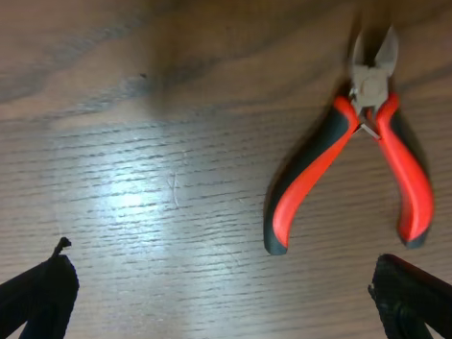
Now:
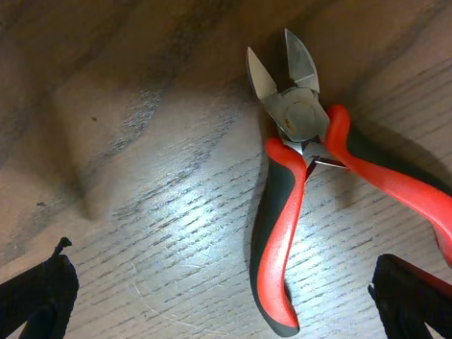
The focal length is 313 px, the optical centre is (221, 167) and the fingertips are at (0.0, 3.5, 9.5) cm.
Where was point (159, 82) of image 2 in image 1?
[290, 23]
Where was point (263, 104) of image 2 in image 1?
[351, 69]
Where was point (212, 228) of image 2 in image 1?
[259, 151]
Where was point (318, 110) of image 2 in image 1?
[383, 90]
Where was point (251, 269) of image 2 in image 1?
[271, 198]
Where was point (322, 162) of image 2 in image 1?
[366, 127]
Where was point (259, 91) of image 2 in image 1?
[354, 59]
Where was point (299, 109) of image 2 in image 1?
[372, 83]
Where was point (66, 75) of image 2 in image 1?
out of view
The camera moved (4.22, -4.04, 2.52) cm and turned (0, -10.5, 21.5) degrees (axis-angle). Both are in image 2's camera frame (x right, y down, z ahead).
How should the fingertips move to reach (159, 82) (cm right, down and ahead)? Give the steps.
Same point in image 1: (290, 23)
Lens distortion: small
With the camera's turn undone = (290, 23) rotated by (0, 10.5, -21.5) degrees = (290, -10)
Shift in x = 290 − 159 = 131 px
Pixels from centre = 290 − 221 = 69 px
Depth = (focal length × move right − pixels from centre × move ahead) / shift = (313 × 4.22 − 69 × 2.52) / 131 = (1320.86 − 173.88) / 131 = 1146.98 / 131 = 8.8 cm
Right of the camera = (x − centre x) × depth / focal length = (159 − 221) × 8.8 / 313 = -1.7 cm
Down from the camera = (y − centre y) × depth / focal length = (82 − 167) × 8.8 / 313 = -2.4 cm
Offset = (right, down, depth) − fingertips = (-1.7, -2.4, 8.8) − (0.0, 3.5, 9.5) = (-1.7, -5.9, -0.7) cm
If I closed now, would that point be between the fingertips? no
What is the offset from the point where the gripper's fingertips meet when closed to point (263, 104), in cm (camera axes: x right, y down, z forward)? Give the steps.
Same point in image 1: (351, 69)
Lens distortion: small
With the camera's turn undone = (351, 69) rotated by (0, 10.5, -21.5) degrees = (372, 5)
Shift in x = 372 − 263 = 109 px
Pixels from centre = 372 − 221 = 151 px
Depth = (focal length × move right − pixels from centre × move ahead) / shift = (313 × 4.22 − 151 × 2.52) / 109 = (1320.86 − 380.52) / 109 = 940.34 / 109 = 8.6 cm
Right of the camera = (x − centre x) × depth / focal length = (263 − 221) × 8.6 / 313 = 1.2 cm
Down from the camera = (y − centre y) × depth / focal length = (104 − 167) × 8.6 / 313 = -1.7 cm
Offset = (right, down, depth) − fingertips = (1.2, -1.7, 8.6) − (0.0, 3.5, 9.5) = (1.2, -5.2, -0.9) cm
If I closed now, would that point be between the fingertips? no
